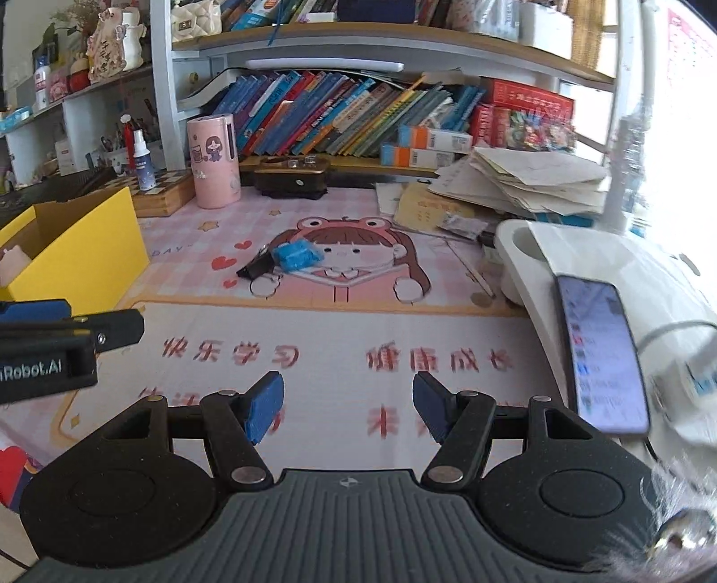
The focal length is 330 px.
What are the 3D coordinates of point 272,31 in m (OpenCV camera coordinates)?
(-0.134, -0.487, 0.459)

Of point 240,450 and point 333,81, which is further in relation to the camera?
point 333,81

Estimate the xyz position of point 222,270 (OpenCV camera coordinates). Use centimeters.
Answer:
(-15.2, -3.4, 39.5)

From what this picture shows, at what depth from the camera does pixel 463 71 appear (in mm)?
618

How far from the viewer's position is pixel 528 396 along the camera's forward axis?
0.252 metres

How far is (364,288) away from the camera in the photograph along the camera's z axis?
37.0 centimetres

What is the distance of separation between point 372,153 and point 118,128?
79.1cm

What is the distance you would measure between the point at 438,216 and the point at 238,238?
0.309 metres

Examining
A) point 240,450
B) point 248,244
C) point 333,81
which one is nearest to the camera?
point 240,450

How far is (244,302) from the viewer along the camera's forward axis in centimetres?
34.8

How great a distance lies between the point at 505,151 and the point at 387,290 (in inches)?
15.40

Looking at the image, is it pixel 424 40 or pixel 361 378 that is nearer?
pixel 361 378

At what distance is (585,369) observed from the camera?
198mm

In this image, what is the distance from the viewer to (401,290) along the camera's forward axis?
0.367 meters

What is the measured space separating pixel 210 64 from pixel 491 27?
2.332 feet

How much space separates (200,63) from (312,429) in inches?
34.98

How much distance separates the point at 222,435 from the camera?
69mm

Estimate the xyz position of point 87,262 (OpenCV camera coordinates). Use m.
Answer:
(-0.279, -0.038, 0.280)

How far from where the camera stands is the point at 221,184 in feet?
1.733

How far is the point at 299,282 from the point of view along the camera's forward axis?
377 millimetres

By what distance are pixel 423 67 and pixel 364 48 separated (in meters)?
0.140

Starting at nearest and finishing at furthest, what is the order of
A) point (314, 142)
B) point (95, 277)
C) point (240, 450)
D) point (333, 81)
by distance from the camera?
point (240, 450)
point (95, 277)
point (333, 81)
point (314, 142)

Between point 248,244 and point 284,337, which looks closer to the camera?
point 284,337
